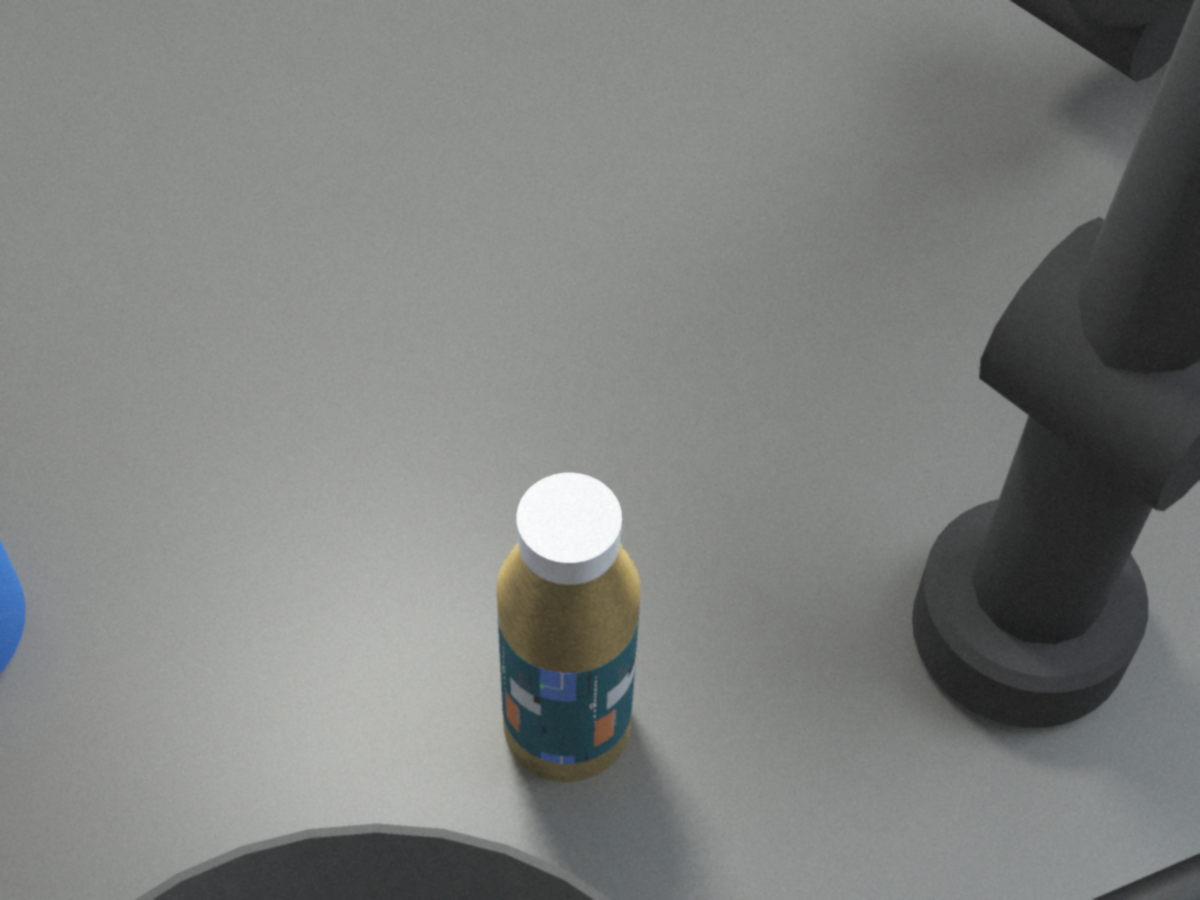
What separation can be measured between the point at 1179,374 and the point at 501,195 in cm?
35.3

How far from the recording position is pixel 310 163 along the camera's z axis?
0.82 m

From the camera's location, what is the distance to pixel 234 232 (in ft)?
2.61

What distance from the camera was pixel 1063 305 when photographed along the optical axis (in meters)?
0.54

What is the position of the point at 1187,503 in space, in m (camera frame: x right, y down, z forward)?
(0.220, 0.020, 0.731)

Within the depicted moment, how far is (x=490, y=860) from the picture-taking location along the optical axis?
604 mm

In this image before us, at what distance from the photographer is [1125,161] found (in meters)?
0.82

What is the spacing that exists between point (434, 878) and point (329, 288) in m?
0.27

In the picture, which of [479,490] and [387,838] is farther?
[479,490]

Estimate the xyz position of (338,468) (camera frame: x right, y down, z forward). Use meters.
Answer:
(-0.098, 0.007, 0.732)

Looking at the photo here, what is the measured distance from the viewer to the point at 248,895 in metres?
0.61

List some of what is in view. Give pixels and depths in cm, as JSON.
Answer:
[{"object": "bottle", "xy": [568, 631], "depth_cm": 57.9}]

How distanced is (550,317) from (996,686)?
9.20 inches

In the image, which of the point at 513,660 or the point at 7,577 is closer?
the point at 513,660

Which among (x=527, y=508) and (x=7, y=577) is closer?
(x=527, y=508)

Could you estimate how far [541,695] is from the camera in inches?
24.10

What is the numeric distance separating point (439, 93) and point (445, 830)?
14.12 inches

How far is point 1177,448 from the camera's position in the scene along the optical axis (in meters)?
0.53
